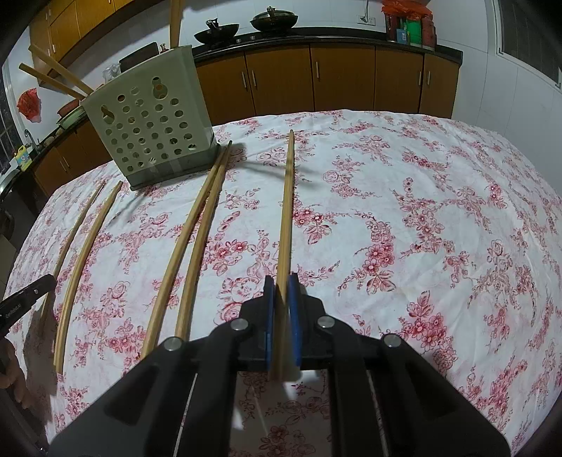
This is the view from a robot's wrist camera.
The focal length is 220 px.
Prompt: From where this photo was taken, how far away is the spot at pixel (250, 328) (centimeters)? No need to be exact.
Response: 8

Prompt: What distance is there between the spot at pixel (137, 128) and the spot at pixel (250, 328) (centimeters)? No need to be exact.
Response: 23

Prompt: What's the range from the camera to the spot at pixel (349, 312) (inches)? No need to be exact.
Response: 5

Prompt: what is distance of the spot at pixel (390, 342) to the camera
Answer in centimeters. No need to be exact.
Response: 6

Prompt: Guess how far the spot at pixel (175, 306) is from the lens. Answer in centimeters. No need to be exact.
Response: 13

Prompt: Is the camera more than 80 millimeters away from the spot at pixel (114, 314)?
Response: yep

